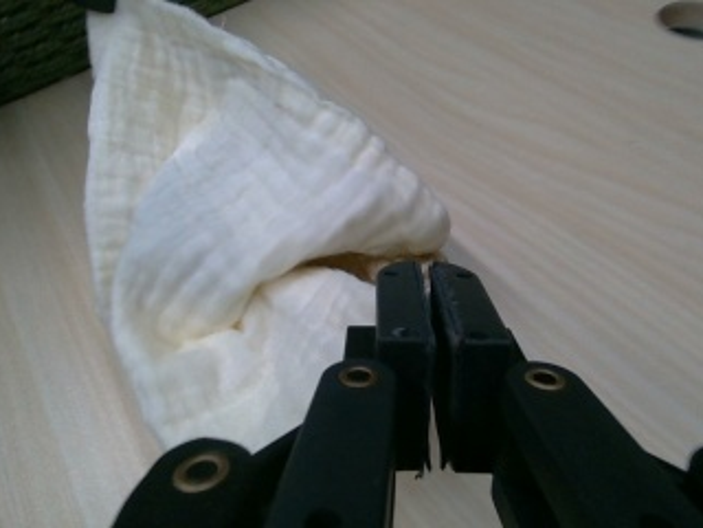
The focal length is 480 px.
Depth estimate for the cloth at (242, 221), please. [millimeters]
144
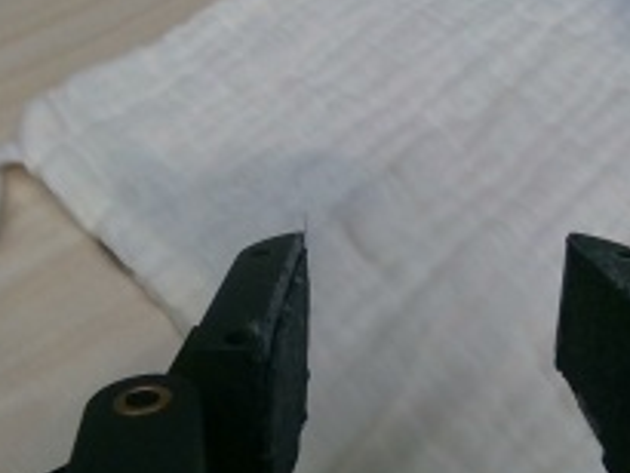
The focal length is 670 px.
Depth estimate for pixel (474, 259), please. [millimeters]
171
